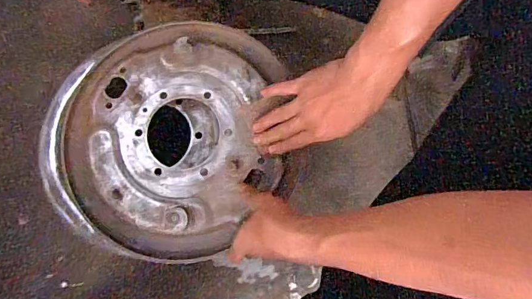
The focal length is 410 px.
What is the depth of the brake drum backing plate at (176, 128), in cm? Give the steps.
Opposite edges: (37, 157), (280, 157)
Actual size ≈ 31.3 cm
Size in pixels = 280 - 37 = 243 px
Depth = focal length * actual size / size in pixels = 410 * 31.3 / 243 = 52.8 cm
